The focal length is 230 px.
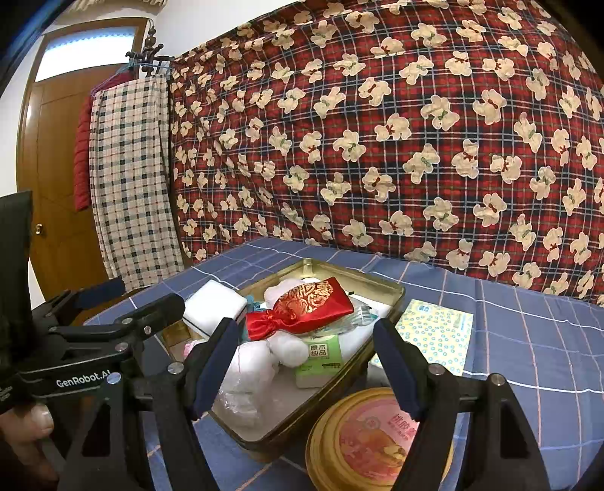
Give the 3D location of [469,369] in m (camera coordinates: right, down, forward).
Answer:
(0.203, 0.135, 0.209)

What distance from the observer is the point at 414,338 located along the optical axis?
8.35 inches

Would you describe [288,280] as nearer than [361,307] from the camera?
No

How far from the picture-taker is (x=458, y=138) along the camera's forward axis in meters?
0.318

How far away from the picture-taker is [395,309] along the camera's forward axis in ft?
0.878

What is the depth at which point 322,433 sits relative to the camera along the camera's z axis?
0.134 m

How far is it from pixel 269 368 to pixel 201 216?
814 mm

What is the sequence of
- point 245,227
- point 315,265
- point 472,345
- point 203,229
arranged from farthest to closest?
point 203,229, point 245,227, point 315,265, point 472,345

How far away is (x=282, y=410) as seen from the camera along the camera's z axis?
0.637 ft

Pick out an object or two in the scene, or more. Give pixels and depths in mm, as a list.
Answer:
- green tissue pack (321,358): 226 mm
- dotted tissue pack (433,335): 208 mm
- pouch (302,306): 218 mm
- round gold tin (362,438): 124 mm

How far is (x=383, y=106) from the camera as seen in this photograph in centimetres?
36.8

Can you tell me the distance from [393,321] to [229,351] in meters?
0.214

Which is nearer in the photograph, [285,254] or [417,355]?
[417,355]

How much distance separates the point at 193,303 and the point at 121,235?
0.890 meters

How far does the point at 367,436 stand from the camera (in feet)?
0.412

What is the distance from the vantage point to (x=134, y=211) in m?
0.782

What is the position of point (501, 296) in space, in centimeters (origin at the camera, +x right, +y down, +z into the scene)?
(38.8, 7.2, 33.0)

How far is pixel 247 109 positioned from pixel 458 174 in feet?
1.832
